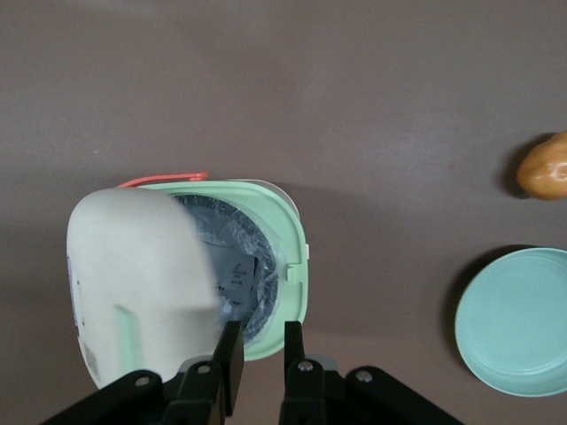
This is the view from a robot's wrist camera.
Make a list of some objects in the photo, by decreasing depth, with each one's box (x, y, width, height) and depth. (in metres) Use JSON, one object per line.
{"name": "light green plate", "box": [455, 248, 112, 149], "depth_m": 0.443}
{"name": "white green trash bin", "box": [67, 173, 241, 214], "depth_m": 0.269}

